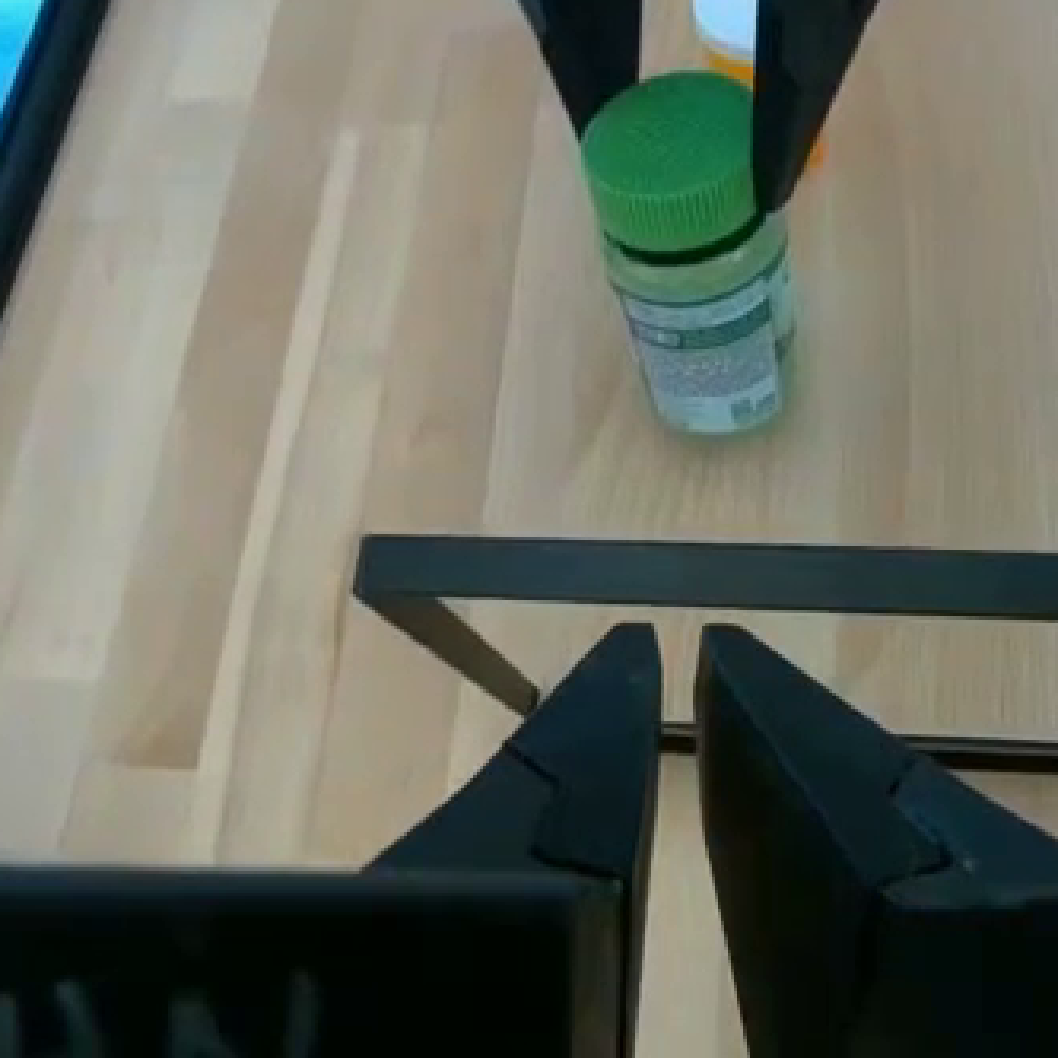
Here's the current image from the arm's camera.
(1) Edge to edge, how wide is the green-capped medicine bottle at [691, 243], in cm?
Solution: About 4.4 cm
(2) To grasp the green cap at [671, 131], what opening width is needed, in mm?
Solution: About 37 mm
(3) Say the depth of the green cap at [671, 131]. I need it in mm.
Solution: About 238 mm
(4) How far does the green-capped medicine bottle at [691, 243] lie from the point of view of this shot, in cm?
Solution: About 24.2 cm
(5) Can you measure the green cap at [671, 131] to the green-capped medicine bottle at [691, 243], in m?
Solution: About 0.026 m
